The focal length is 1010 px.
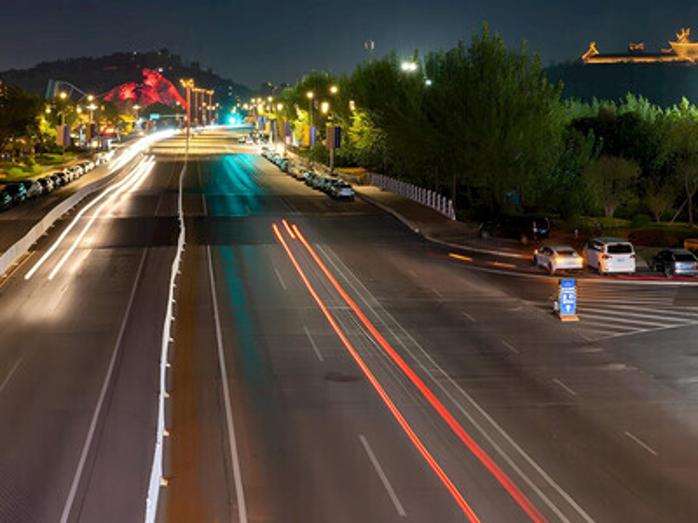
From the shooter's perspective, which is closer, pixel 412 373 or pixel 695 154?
pixel 412 373

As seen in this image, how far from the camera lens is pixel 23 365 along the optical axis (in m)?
27.8

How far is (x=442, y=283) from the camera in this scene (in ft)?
143

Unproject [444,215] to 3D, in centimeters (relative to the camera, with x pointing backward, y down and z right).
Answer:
(-6730, -305, 603)

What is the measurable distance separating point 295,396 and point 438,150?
159ft

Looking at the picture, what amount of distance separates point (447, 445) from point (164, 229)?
40457 millimetres

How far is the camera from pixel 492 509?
17.8m

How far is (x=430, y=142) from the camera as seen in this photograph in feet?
236

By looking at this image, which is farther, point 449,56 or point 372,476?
point 449,56

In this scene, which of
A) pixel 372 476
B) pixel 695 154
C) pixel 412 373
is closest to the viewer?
pixel 372 476

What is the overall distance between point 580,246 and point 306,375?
31.8 metres

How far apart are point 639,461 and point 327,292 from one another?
69.3 feet

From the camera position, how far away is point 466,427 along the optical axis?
22.8 m

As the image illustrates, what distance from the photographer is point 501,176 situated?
69.5 metres

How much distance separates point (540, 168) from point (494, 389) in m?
45.9

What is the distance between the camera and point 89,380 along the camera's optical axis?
1029 inches

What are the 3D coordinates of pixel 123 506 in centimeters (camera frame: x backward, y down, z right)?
(-1727, 425, -393)

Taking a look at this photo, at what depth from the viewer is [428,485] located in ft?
62.2

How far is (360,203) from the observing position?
247ft

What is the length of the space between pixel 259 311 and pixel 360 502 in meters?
19.1

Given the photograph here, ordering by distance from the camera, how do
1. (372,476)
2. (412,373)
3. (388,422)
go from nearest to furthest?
(372,476) → (388,422) → (412,373)

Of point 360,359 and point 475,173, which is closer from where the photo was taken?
point 360,359

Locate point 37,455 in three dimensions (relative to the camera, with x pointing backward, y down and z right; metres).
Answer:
(-19.89, 3.95, -6.30)
